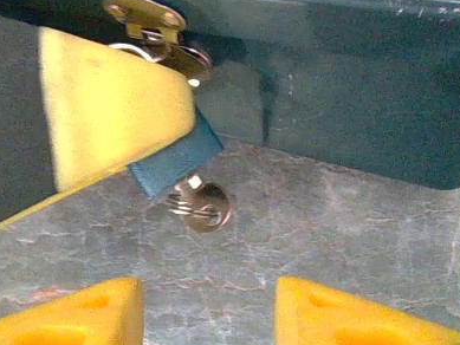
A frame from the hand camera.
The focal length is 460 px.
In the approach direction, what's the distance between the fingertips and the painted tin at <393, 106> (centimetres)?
4.4 cm

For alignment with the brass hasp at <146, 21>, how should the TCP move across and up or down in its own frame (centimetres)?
left by 1.8 cm, then up by 4.2 cm

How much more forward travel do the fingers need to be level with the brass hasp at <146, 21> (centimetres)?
6.1 cm

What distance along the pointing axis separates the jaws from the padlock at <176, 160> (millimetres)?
39 mm

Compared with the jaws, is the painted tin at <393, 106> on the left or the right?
right

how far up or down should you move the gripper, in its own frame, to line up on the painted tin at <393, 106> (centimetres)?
up by 2.3 cm

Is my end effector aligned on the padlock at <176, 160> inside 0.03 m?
yep

